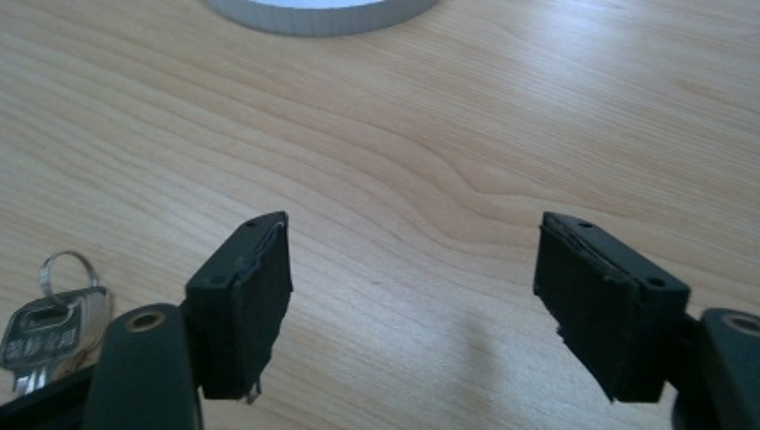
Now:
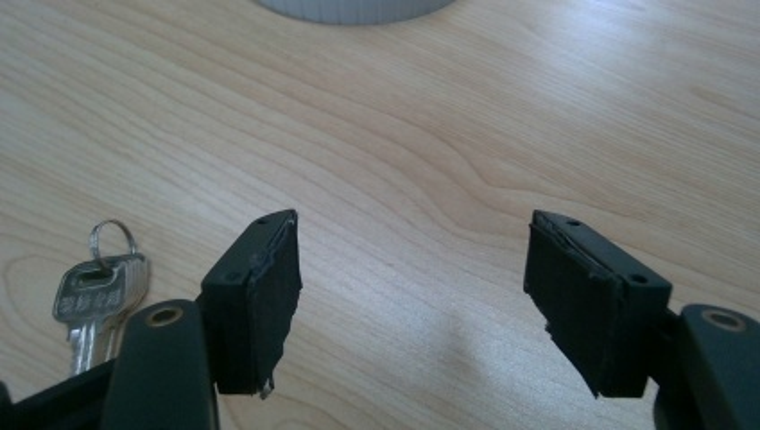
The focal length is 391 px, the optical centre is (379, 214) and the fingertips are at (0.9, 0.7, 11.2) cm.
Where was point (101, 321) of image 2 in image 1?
[53, 366]
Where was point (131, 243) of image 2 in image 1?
[92, 275]
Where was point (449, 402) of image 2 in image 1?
out of view
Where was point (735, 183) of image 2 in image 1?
[734, 176]
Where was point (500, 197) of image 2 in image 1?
[490, 204]
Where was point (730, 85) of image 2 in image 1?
[717, 77]
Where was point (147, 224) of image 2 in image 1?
[110, 254]
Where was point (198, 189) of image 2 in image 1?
[166, 212]
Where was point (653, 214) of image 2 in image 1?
[652, 212]
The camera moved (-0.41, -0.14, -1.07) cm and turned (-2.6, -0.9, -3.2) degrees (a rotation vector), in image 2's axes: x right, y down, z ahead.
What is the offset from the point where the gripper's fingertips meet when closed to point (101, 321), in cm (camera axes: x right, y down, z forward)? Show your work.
In image 1: (53, 366)
Lens distortion: small
Without the rotation = (53, 366) rotated by (2.6, 0.9, 3.2) degrees = (61, 327)
Parallax in x = 61 - 101 = -40 px
Pixels from centre = 61 - 379 = -318 px
Depth = (focal length * move right - pixels from centre * move ahead) / parallax = (391 * (-0.41) - (-318) * (-1.07)) / (-40) = (-160.31 - 340.26) / (-40) = -500.57 / (-40) = 12.5 cm
Right of the camera = (x - centre x) * depth / focal length = (101 - 379) * 12.5 / 391 = -8.9 cm
Down from the camera = (y - centre y) * depth / focal length = (321 - 214) * 12.5 / 391 = 3.4 cm
From the fingertips = (right, down, depth) - fingertips = (-8.9, 3.4, 12.5) - (0.9, 0.7, 11.2) = (-9.8, 2.7, 1.3) cm
Between the fingers? no
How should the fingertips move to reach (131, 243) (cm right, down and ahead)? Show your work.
In image 1: (92, 275)
Lens distortion: small
Without the rotation = (92, 275) rotated by (2.6, 0.9, 3.2) degrees = (100, 241)
Parallax in x = 100 - 131 = -31 px
Pixels from centre = 100 - 379 = -279 px
Depth = (focal length * move right - pixels from centre * move ahead) / parallax = (391 * (-0.41) - (-279) * (-1.07)) / (-31) = (-160.31 - 298.53) / (-31) = -458.84 / (-31) = 14.8 cm
Right of the camera = (x - centre x) * depth / focal length = (131 - 379) * 14.8 / 391 = -9.4 cm
Down from the camera = (y - centre y) * depth / focal length = (243 - 214) * 14.8 / 391 = 1.1 cm
From the fingertips = (right, down, depth) - fingertips = (-9.4, 1.1, 14.8) - (0.9, 0.7, 11.2) = (-10.3, 0.4, 3.6) cm
Between the fingers? no
